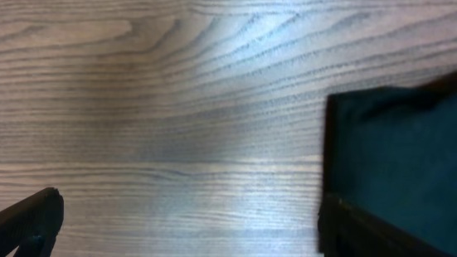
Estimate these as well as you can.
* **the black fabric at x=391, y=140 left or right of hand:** right
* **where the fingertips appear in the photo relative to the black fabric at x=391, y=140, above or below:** below
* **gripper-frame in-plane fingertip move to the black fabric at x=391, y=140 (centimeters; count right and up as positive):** 16.8, -5.1
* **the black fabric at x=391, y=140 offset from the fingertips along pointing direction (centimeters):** 12.0
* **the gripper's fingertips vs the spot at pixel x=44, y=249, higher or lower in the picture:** higher
